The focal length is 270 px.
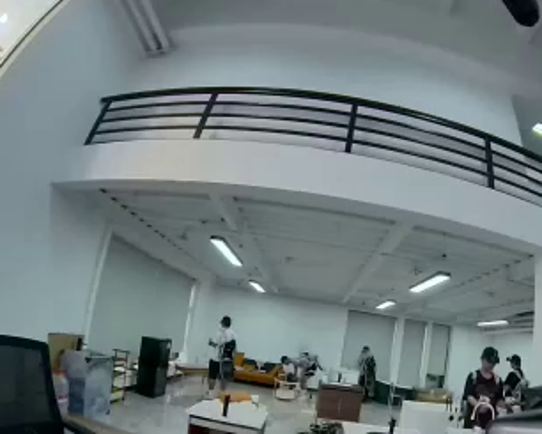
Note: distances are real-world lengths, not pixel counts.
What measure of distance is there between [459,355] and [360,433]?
359.3cm

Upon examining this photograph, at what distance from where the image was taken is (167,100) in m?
3.278

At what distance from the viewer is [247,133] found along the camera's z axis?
2.882 meters

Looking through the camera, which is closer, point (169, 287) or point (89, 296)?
point (89, 296)

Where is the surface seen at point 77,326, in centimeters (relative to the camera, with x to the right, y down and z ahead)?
(-264.1, 125.0, 303.6)

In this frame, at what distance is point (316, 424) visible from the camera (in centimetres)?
315.7

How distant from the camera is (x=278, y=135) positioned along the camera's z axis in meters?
2.813

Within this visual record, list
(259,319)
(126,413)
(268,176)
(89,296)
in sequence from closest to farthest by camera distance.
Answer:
(268,176) → (126,413) → (89,296) → (259,319)

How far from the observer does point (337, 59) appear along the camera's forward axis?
3280 millimetres

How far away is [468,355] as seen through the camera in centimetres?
360.2

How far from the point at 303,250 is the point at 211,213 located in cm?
144.0

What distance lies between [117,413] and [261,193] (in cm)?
340.3

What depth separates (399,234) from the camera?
2.597 meters

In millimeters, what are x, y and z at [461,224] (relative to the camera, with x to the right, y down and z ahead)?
(1590, -32, 1966)

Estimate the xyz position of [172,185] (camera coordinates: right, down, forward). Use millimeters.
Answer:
(-917, -322, 2585)

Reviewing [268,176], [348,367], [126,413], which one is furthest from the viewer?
[348,367]

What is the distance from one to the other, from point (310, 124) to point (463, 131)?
1.599 metres

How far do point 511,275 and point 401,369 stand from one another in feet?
8.322

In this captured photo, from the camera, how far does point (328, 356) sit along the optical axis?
4.424m

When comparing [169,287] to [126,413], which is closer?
[126,413]

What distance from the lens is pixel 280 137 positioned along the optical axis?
280.1cm

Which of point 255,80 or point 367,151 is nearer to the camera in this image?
point 367,151

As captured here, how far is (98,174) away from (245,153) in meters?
1.563
